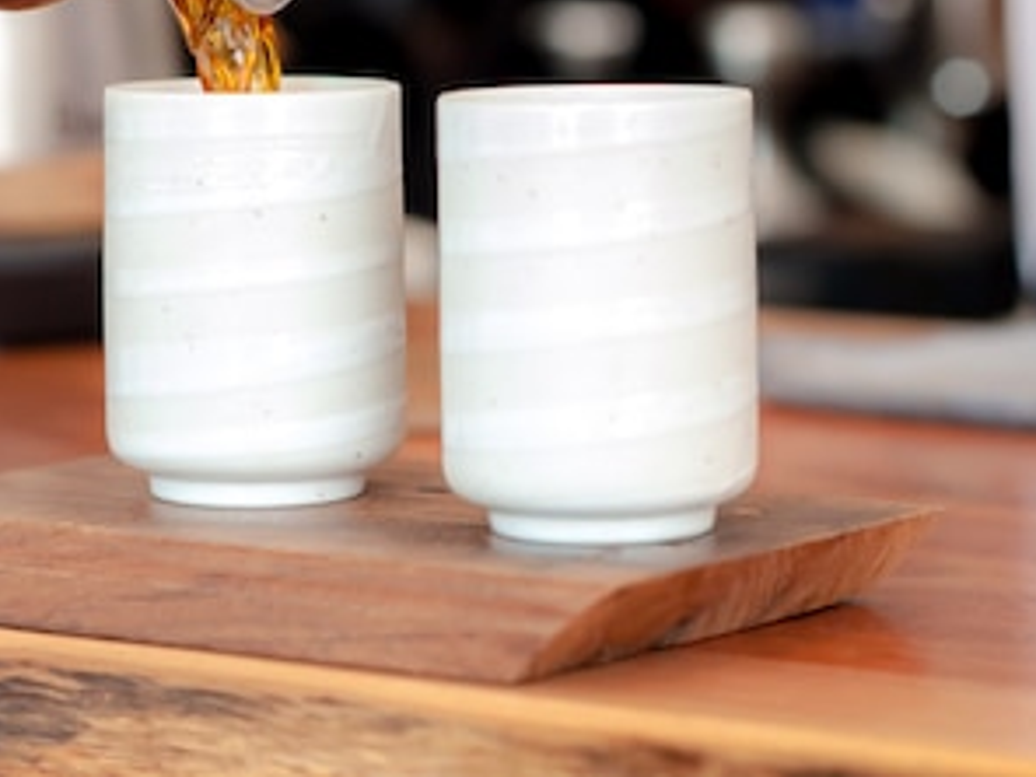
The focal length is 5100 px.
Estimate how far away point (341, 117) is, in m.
1.122
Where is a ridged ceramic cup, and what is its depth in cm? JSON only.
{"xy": [596, 306], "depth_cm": 105.4}
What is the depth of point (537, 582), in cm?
103.2
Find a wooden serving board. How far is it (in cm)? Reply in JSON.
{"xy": [344, 575], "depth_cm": 105.8}
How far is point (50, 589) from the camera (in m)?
1.090
